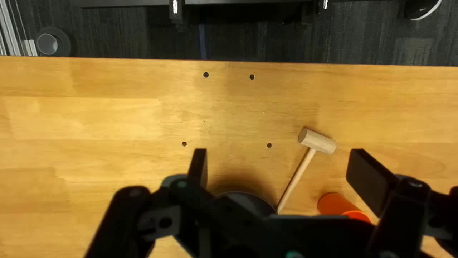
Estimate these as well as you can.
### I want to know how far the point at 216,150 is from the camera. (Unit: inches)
approx. 19.5 in

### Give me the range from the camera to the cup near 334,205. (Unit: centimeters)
approx. 48.9 cm

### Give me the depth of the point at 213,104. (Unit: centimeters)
approx. 47.3 cm

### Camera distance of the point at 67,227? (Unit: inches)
approx. 20.9 in

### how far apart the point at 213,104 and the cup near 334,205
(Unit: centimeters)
approx. 29.1 cm

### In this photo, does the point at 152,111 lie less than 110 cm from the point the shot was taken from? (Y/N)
Y

